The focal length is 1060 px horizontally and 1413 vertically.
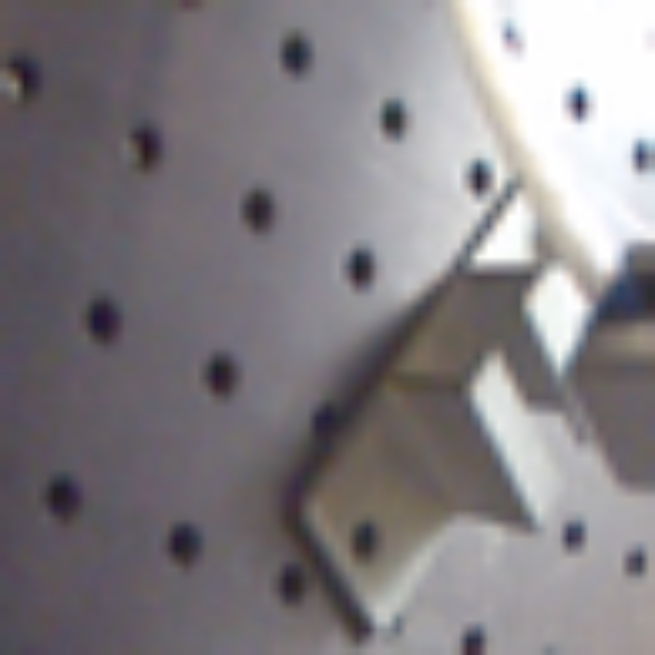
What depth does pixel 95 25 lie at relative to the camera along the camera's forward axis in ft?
0.59

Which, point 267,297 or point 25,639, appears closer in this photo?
point 25,639

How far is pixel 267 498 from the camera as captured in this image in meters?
0.20

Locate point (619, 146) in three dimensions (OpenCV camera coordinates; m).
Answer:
(0.071, -0.033, 0.250)

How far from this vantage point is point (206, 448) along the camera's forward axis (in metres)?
0.19

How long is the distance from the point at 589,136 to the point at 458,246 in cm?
4.5

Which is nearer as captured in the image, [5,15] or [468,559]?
[5,15]

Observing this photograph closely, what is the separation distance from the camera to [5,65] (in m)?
0.17

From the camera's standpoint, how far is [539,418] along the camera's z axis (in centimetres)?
23.8

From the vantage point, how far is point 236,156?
0.19 metres

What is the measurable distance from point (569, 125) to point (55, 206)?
0.12 m

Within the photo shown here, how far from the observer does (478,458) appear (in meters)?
0.20

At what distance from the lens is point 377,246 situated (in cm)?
21.2

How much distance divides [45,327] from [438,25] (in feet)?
0.31

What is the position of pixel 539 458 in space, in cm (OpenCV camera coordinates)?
(4.0, 1.9, 19.9)

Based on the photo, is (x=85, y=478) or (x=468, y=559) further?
(x=468, y=559)

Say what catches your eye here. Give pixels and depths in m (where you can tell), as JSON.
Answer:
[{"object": "cable", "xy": [498, 85]}, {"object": "bracket", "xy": [448, 458], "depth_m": 0.209}]

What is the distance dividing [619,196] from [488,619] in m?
0.08
